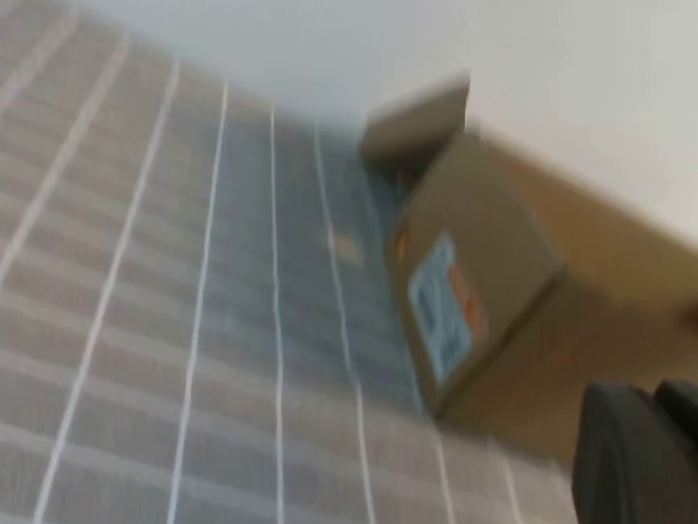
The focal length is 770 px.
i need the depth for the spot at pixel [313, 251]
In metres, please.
Estimated at 0.549 metres.

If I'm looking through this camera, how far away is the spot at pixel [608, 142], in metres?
Around 0.804 metres.

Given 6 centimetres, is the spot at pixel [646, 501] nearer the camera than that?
No

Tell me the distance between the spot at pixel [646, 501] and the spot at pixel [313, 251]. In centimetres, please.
Estimated: 47.7 centimetres.

